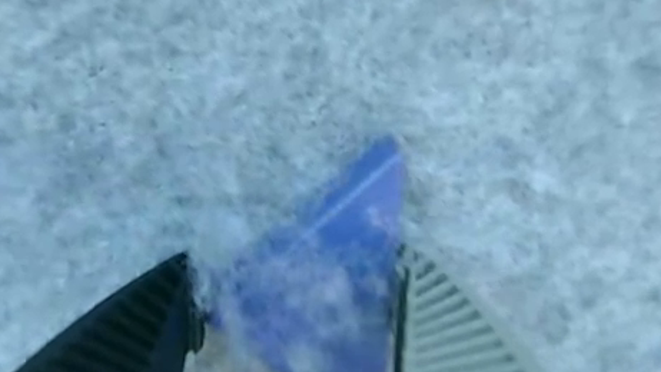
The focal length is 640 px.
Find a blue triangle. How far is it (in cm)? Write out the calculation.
Location: (304, 299)
Endpoints: (219, 271), (391, 290)
Apparent span = √((391 - 219)² + (290 - 271)²) = 173 px
True span ≈ 3.1 cm
Distance = focal length × true span / apparent span = 640 × 3.1 / 173 = 11.5 cm
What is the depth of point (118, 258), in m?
0.12
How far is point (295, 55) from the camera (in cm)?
10.4
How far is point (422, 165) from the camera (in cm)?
11.6
